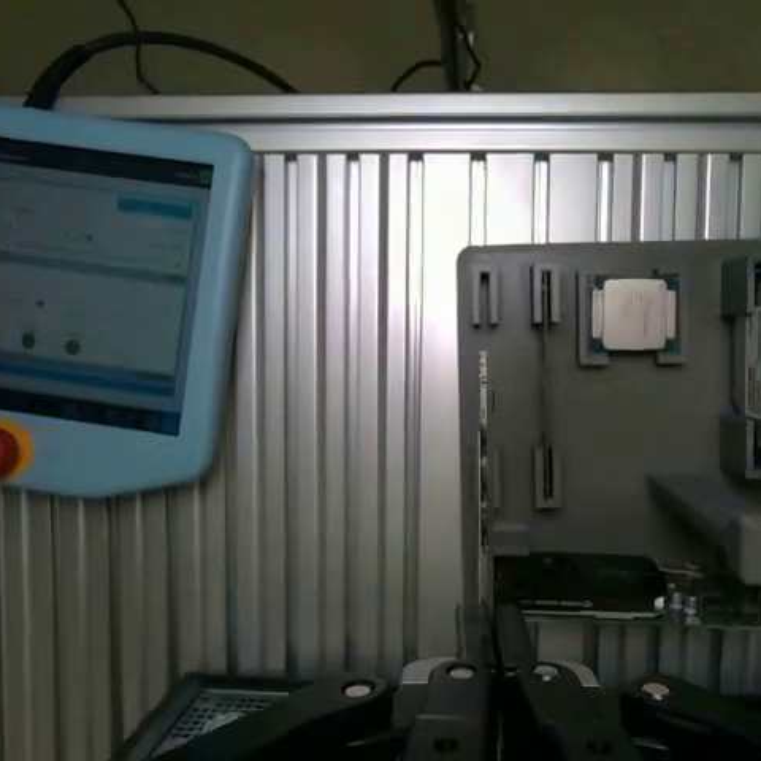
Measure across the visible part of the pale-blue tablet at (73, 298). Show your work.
Real size ~ 22.7 cm
Opposite edges: (50, 491), (96, 120)
Apparent size = sqrt((96 - 50)**2 + (491 - 120)**2) = 374 px
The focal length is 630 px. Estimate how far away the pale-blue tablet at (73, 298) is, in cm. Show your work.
Depth = focal length * real size / apparent size = 630 * 22.7 / 374 = 38.2 cm
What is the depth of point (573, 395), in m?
0.390
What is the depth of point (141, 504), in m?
0.415
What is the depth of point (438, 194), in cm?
39.4
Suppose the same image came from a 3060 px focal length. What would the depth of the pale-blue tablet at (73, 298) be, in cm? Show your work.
Depth = focal length * real size / apparent size = 3060 * 22.7 / 374 = 185.7 cm
